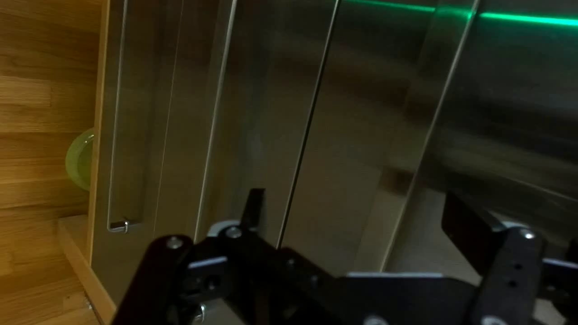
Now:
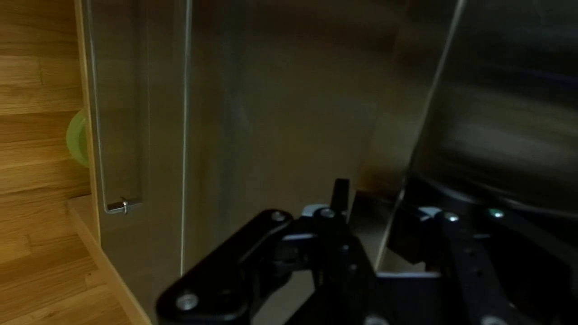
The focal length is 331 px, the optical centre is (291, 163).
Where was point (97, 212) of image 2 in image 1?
[92, 232]
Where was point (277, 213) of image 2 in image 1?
on the gripper
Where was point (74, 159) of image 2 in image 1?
[70, 179]
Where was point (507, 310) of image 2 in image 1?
on the gripper
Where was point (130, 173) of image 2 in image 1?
[135, 194]
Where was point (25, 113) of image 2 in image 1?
[30, 132]
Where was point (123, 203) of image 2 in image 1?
[125, 222]
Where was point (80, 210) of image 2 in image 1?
[70, 229]
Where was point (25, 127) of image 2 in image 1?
[29, 146]
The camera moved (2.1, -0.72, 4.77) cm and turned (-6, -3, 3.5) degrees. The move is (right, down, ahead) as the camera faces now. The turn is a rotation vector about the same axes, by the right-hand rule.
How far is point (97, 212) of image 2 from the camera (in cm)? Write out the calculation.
In image 1: (92, 232)
Lens distortion: small
Without the rotation = (92, 232) rotated by (6, 3, -3.5) degrees = (121, 206)
Shift in x = 121 - 97 = 24 px
Pixels from centre = 121 - 291 = -170 px
Depth = (focal length × move right - pixels from centre × move ahead) / shift = (331 × 2.1 - (-170) × 4.77) / 24 = (695.1 - (-810.9)) / 24 = 1506 / 24 = 62.8 cm
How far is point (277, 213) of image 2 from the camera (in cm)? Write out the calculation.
In image 1: it moves with the camera, so can't triangulate
Estimated depth ≈ 12.4 cm
